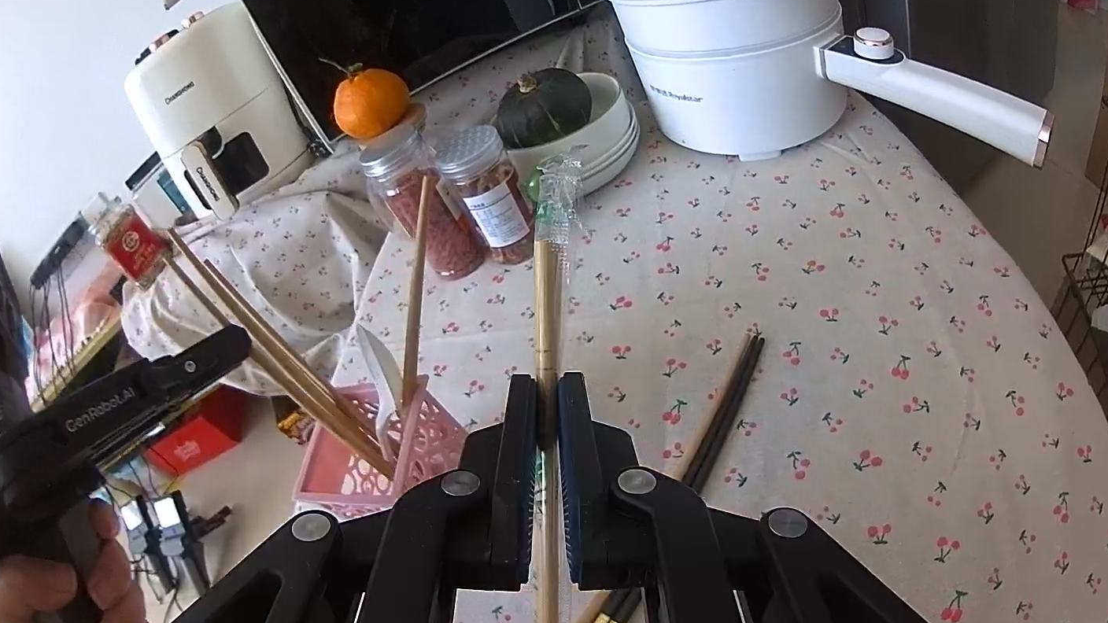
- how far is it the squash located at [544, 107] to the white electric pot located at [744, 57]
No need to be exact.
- 8 inches.
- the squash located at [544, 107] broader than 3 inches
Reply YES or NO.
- YES.
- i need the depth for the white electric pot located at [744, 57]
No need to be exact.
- 14 inches.
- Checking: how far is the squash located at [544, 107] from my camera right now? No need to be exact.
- 18 inches.
